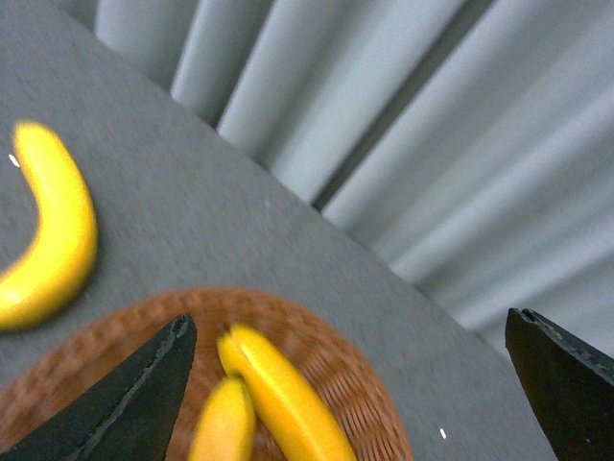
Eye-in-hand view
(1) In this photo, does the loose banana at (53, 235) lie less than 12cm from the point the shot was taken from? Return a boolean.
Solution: false
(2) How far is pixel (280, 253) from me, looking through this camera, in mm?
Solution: 412mm, roughly.
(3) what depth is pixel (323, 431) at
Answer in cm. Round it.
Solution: Close to 26cm.
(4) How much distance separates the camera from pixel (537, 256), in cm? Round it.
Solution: Estimated at 43cm.
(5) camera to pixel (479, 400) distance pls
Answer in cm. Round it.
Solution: Looks like 43cm.
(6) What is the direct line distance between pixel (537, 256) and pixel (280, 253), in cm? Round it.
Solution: Best guess: 29cm.
